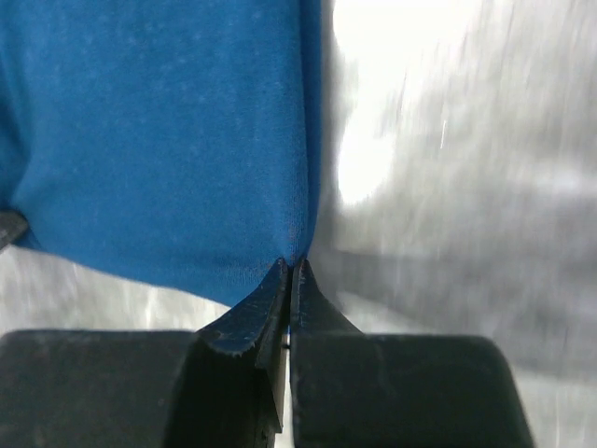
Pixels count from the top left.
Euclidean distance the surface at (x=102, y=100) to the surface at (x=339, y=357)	17.9 cm
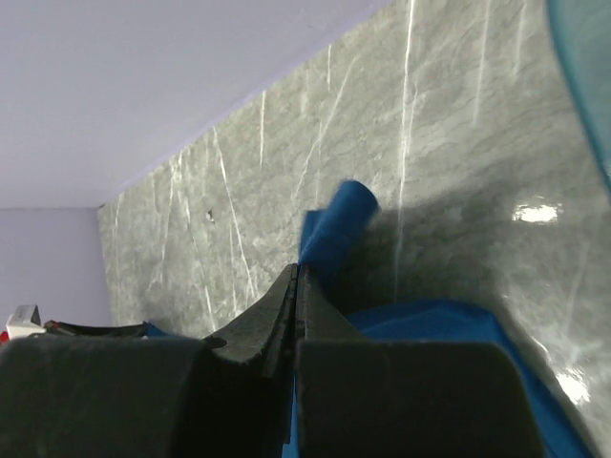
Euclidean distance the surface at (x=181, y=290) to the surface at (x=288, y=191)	26.1 cm
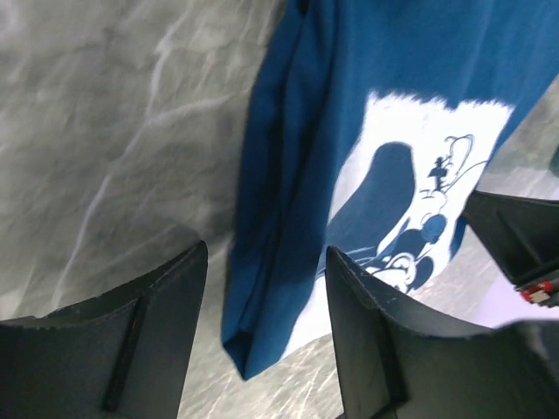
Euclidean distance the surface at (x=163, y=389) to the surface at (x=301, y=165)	8.8 cm
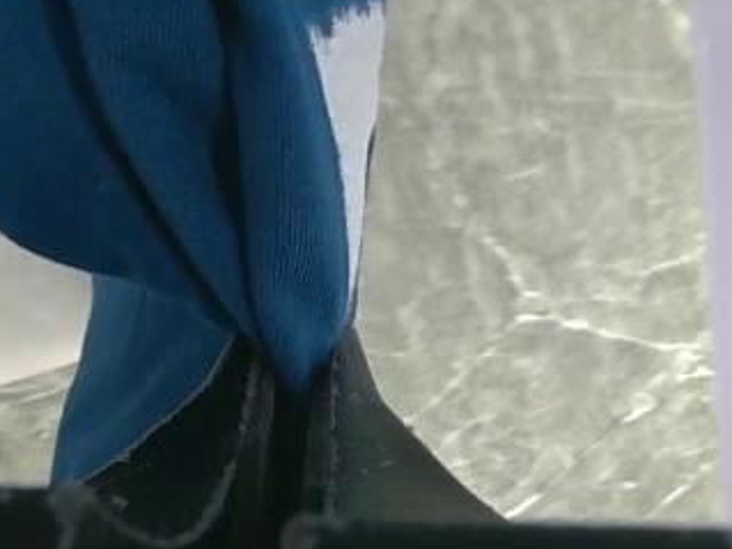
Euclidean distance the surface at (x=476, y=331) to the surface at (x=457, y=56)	16.8 cm
